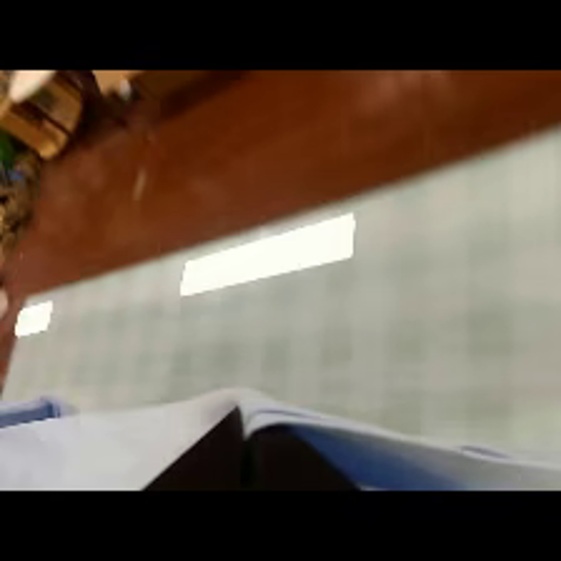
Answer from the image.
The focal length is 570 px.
depth of the spot at pixel (259, 351)
Use cm.
65.7 cm
How far from the camera would you say the spot at pixel (439, 391) is, in cm?
51.0 cm
Compare the spot at pixel (449, 281) with the spot at pixel (229, 349): which one is closer to the camera?
the spot at pixel (449, 281)
From where this photo was taken, how far away is the spot at pixel (477, 411), in cm?
48.5 cm
What distance is the spot at pixel (359, 309) from the camera at, in cm?
59.1 cm
What is the distance between the camera and the spot at pixel (447, 321), in cm?
52.6 cm
how far between the spot at pixel (477, 411) and the spot at pixel (449, 281)
Use cm.
12.4 cm
Judging from the image, how far is the spot at pixel (229, 349) from the spot at pixel (447, 321), in cm?
26.3 cm
